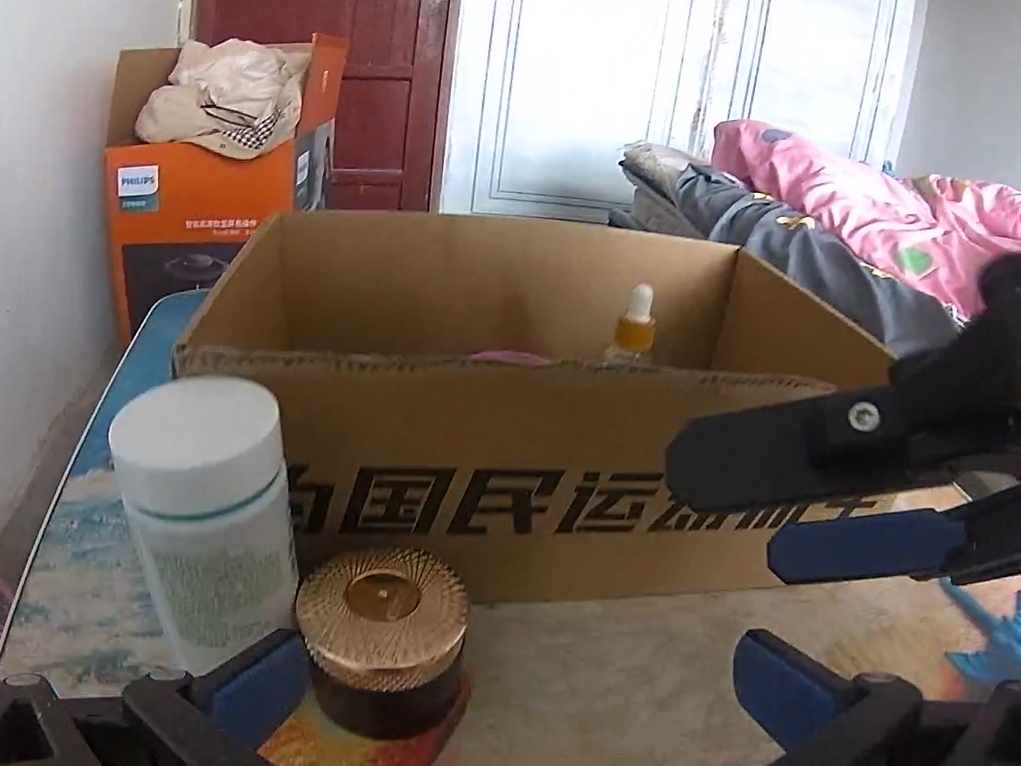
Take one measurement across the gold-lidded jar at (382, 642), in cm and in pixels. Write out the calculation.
Physical size ≈ 6.6 cm
Opposite edges: (382, 549), (382, 738)
Size in the image = 738 - 549 = 189 px
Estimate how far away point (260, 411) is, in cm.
17.8
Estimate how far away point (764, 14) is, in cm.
178.1
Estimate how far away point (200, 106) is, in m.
1.095
